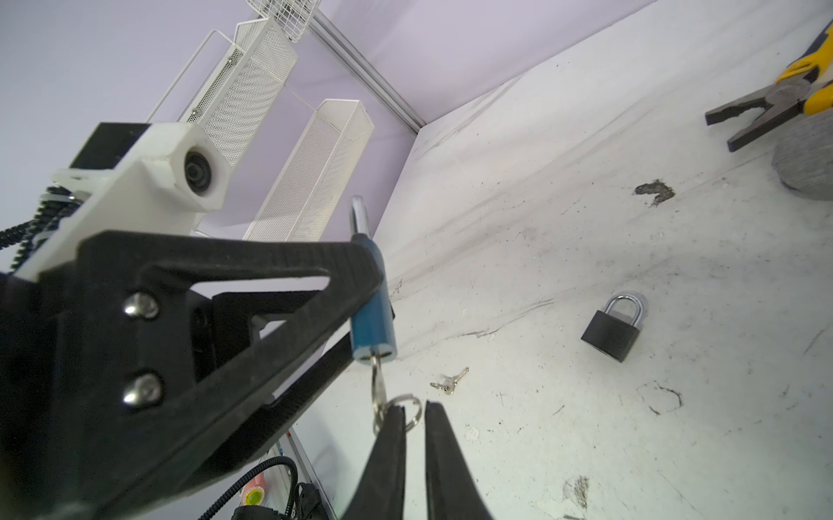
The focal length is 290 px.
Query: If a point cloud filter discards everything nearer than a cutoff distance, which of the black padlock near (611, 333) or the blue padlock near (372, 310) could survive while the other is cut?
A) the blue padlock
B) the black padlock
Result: B
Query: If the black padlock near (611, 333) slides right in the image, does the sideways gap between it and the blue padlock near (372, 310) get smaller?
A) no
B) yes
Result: A
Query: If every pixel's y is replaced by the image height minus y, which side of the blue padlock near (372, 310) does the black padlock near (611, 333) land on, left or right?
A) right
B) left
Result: A
